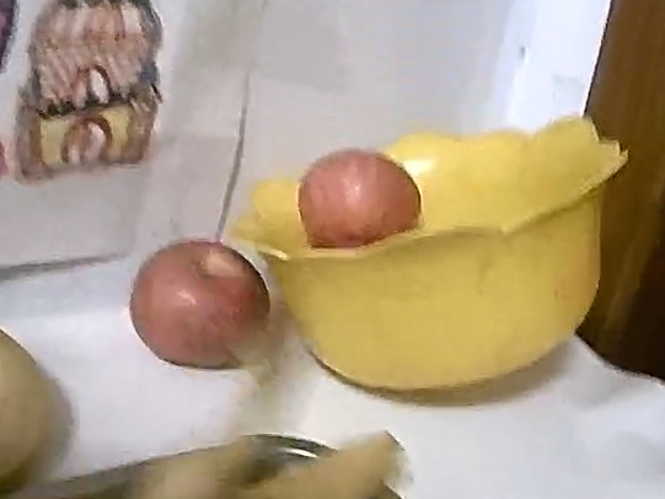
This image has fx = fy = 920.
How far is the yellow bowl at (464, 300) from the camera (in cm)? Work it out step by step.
Physical size ~ 16.6 cm
Opposite edges: (274, 278), (599, 244)
Size in the image = sqrt((599 - 274)**2 + (278 - 244)**2) = 327 px
Depth = focal length * physical size / size in the image = 920 * 16.6 / 327 = 46.7 cm
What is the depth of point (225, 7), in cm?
49.9
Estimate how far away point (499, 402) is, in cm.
52.0
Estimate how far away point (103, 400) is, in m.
0.456
